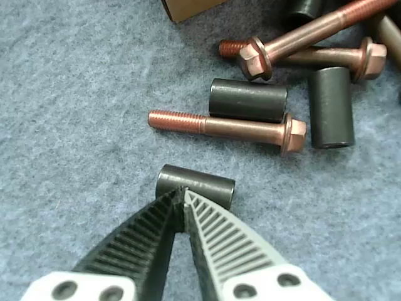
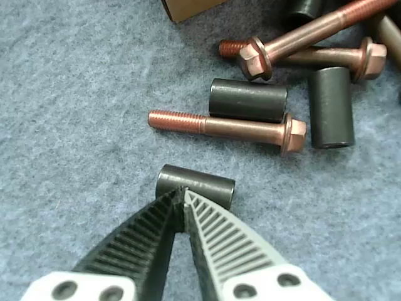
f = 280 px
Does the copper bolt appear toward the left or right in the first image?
Right.
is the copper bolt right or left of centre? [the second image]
Right.
